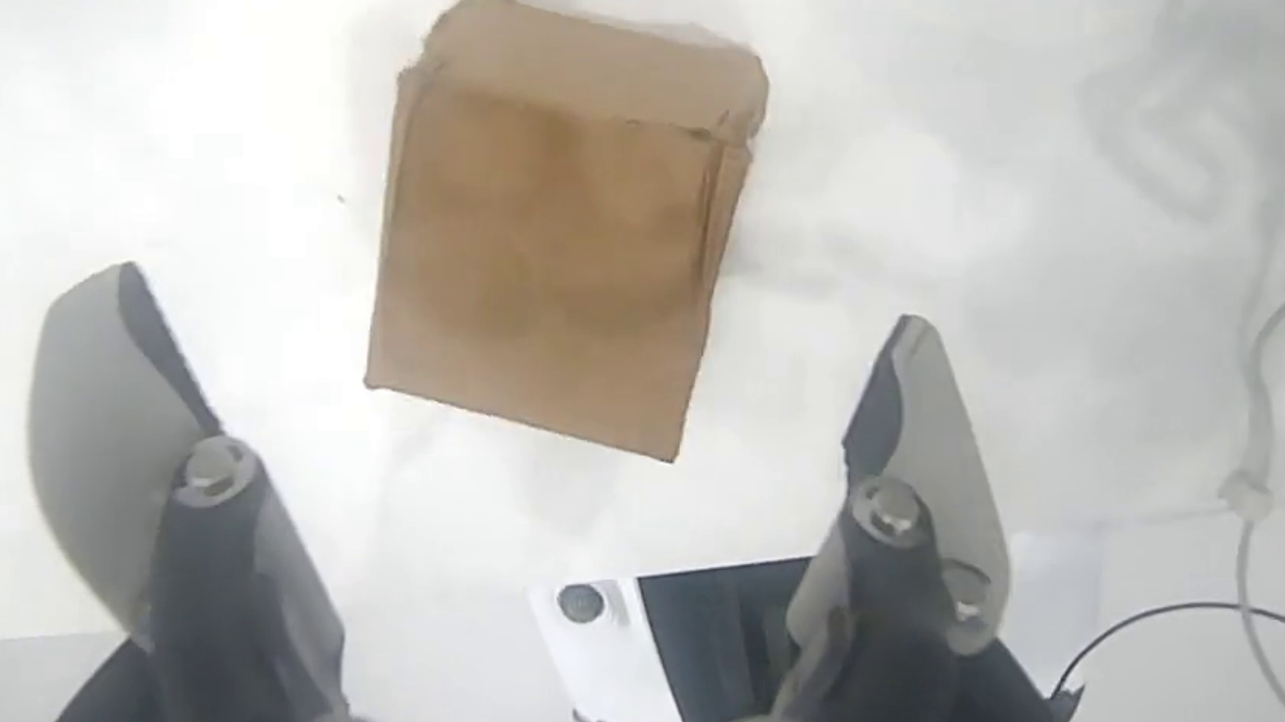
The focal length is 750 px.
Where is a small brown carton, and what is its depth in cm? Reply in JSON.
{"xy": [551, 248], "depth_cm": 14.7}
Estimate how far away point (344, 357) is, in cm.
27.9
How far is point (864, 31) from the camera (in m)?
0.20
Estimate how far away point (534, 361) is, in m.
0.16
